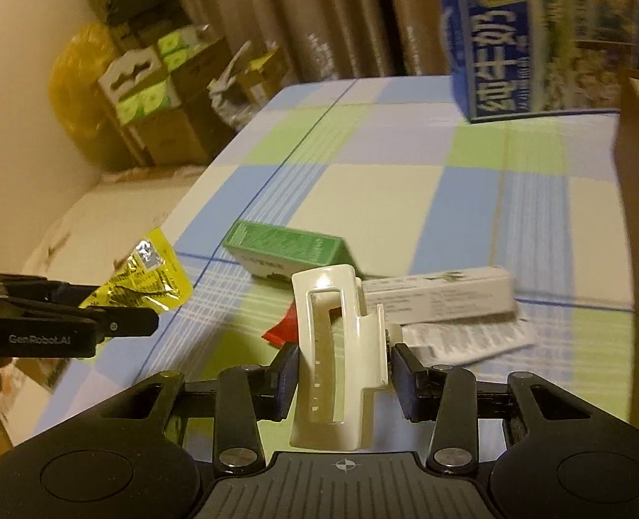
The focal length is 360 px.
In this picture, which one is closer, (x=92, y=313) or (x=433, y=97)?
(x=92, y=313)

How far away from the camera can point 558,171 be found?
342mm

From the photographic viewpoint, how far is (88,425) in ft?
0.195

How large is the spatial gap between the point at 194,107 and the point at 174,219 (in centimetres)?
79.6

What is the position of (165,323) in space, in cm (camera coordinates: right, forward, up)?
(-16.1, 35.8, -6.6)

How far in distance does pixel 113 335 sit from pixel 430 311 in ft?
0.686

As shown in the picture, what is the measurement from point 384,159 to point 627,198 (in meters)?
0.288

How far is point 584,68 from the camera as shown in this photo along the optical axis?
0.349 meters

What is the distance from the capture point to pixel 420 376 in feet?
0.323

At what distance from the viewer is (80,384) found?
329 mm

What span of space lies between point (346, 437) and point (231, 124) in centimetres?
118.7

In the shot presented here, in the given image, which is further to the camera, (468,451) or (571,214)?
(571,214)

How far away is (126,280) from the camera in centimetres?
23.5

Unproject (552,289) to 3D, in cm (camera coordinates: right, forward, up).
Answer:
(19.1, 25.8, -2.4)

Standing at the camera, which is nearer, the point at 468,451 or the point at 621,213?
the point at 468,451

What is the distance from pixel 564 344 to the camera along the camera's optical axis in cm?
22.4

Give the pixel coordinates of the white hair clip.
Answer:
(339,356)

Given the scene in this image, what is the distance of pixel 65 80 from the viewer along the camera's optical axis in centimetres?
108.8
